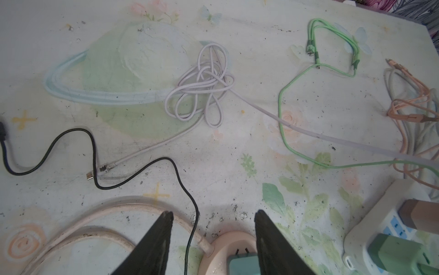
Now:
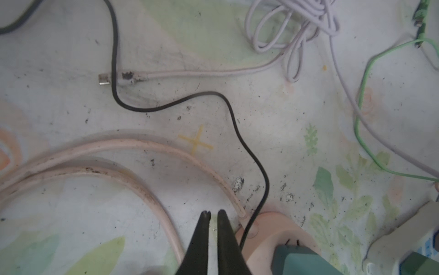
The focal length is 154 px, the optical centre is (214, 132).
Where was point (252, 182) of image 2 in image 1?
[206, 212]
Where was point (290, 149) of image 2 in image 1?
[233, 177]
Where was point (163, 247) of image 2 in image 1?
out of view
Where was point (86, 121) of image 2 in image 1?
[82, 204]
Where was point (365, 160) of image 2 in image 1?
[306, 165]
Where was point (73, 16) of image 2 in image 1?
[70, 146]
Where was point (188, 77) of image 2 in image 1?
[142, 154]
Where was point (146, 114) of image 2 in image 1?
[119, 187]
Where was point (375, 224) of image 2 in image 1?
[340, 217]
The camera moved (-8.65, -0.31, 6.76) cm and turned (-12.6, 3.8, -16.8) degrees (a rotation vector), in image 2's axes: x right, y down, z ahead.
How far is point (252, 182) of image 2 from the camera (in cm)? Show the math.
Same point in image 1: (206, 212)
Lens distortion: small, but non-square pixels can throw off triangulation
Depth: about 16.1 cm
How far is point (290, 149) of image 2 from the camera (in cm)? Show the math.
Same point in image 1: (233, 177)
Lens distortion: small
Without the rotation = (233, 177) rotated by (12.6, -3.8, 16.8) degrees = (214, 144)
Shift in x = 214 - 290 = -76 px
Pixels from centre = 214 - 214 = 0 px
Depth = (focal length * move right - pixels from centre * move ahead) / shift = (154 * (-8.65) - 0 * 6.76) / (-76) = (-1332.1 - 0) / (-76) = -1332.1 / (-76) = 17.5 cm
